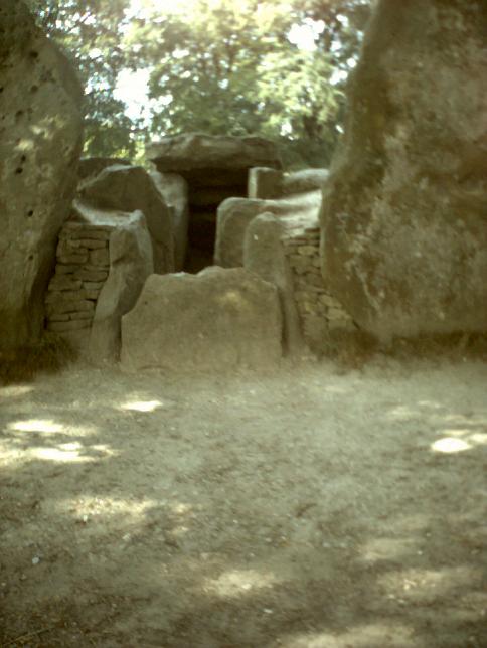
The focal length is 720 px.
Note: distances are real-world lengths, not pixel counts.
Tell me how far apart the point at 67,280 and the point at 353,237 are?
2.53 m

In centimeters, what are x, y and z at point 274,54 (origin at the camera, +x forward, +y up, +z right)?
(1177, 439, 50)

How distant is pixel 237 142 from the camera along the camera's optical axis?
9.59 metres

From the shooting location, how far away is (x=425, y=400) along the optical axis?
16.6ft

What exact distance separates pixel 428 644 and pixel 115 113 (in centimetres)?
1165

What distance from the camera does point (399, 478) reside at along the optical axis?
382cm

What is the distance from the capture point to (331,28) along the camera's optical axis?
12.1 meters

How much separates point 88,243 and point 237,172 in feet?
13.0

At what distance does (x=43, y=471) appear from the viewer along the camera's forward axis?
397cm

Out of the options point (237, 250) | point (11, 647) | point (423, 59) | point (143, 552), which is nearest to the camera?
point (11, 647)

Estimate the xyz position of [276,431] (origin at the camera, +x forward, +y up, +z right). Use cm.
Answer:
(463, -69, 21)

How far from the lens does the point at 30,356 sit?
5.86m

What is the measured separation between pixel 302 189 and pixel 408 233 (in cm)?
274

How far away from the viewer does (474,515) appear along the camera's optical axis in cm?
333

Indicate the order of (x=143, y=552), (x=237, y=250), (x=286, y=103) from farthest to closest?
(x=286, y=103)
(x=237, y=250)
(x=143, y=552)

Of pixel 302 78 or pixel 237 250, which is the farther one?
pixel 302 78

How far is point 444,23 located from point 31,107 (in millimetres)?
3451

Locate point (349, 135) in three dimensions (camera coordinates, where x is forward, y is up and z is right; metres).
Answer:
(6.20, 1.62, 0.91)

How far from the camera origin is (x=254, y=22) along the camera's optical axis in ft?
40.4

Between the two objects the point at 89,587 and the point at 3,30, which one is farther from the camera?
the point at 3,30

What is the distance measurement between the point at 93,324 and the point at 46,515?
119 inches

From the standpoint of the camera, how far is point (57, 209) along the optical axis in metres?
6.12

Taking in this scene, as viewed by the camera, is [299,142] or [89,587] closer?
[89,587]
